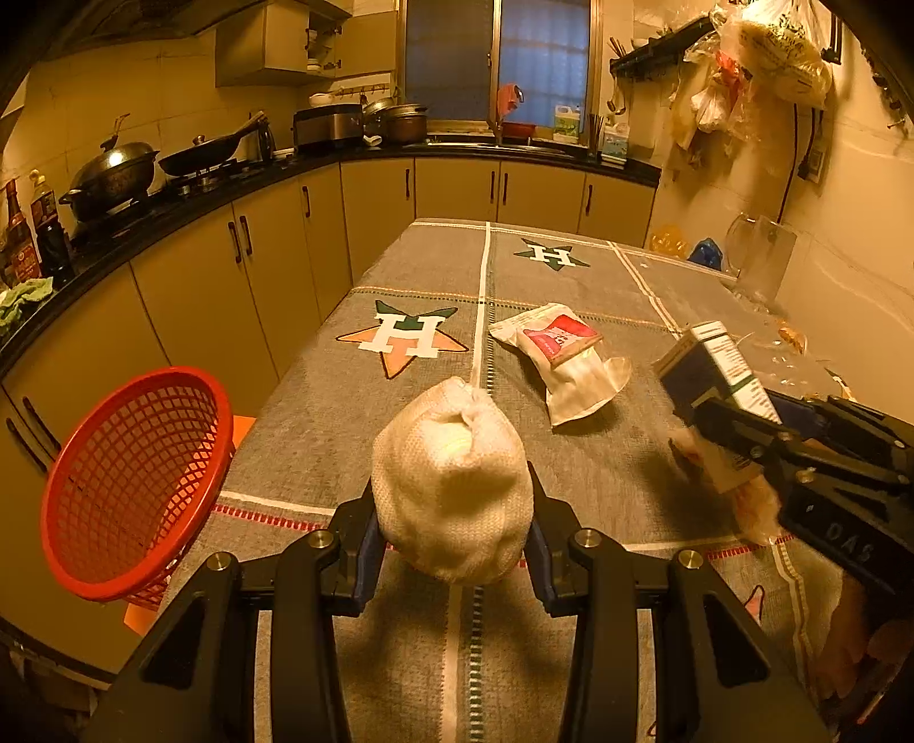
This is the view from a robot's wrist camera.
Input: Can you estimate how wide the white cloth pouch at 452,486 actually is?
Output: 1.6 inches
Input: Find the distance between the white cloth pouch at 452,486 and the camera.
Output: 2.9 inches
